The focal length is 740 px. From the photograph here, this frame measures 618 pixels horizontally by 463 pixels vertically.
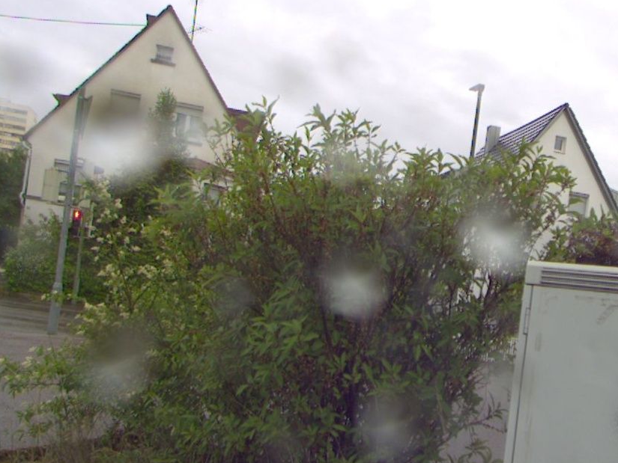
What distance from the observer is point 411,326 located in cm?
305

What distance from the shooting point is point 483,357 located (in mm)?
2911

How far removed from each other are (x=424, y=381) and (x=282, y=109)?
1.23 m

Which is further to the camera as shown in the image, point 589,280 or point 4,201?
point 4,201

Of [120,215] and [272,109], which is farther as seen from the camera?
[120,215]

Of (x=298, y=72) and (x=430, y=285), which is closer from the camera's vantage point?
(x=298, y=72)

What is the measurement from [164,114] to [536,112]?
83.9 ft

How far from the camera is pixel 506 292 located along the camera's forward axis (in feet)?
9.11

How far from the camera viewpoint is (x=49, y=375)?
339 inches

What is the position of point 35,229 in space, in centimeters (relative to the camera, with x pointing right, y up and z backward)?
(-881, -1, -2599)

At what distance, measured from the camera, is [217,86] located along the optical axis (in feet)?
11.1

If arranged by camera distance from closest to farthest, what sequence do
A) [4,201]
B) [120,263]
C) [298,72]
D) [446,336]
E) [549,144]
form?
[549,144] < [298,72] < [446,336] < [120,263] < [4,201]

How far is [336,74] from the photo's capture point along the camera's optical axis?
8.99 feet

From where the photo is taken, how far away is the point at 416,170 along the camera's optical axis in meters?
3.14

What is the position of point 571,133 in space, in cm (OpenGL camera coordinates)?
(97, 35, -268)

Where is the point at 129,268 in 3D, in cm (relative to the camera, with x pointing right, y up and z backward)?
(-586, -123, -2591)

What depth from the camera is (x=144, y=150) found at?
1055 inches

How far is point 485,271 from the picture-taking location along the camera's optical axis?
2975 mm

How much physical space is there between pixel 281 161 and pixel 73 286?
80.1ft

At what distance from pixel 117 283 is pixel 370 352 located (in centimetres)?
2404

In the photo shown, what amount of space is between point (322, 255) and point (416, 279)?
76 centimetres

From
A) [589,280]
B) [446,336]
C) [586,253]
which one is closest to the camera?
[589,280]

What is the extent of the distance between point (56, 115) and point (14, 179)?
202 inches
